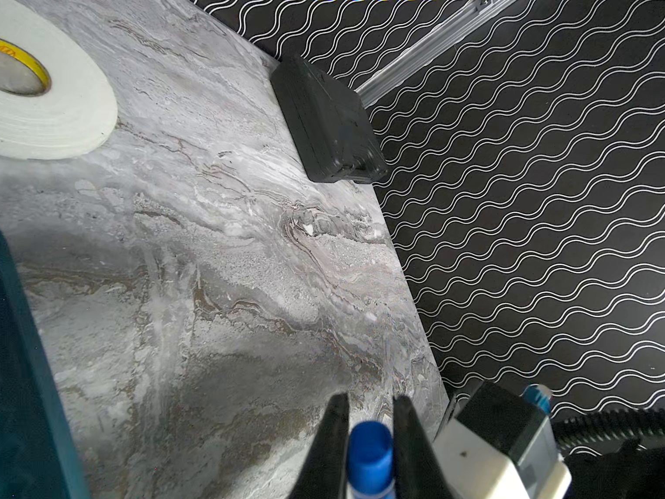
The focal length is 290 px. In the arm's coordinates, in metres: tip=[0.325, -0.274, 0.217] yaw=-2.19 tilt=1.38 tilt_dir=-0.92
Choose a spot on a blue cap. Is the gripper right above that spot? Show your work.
Blue cap: pixel (368, 447)
Spot straight below the gripper: (95, 473)
Gap right in the image: about -0.018 m (measured parallel to the ground, though from here the point appears right of the landing spot)
Gap up in the image: about -0.011 m (measured parallel to the ground, though from here the point appears above the landing spot)
Image right, in the arm's axes = (cos(yaw), sin(yaw)) = (cos(-2.19), sin(-2.19)) = (-0.580, -0.814)
Image up, in the arm's axes = (-sin(yaw), cos(yaw)) = (0.814, -0.580)
Move = gap right * image right + gap up * image up = -0.018 * (-0.580, -0.814) + (-0.011) * (0.814, -0.580) = (0.001, 0.021) m
Goal = tip + move = (0.325, -0.274) + (0.001, 0.021) = (0.326, -0.253) m
Length of the move = sqrt(0.001^2 + 0.021^2) = 0.021 m
Lined up (within 0.02 m)? 0.021 >= 0.02, so no
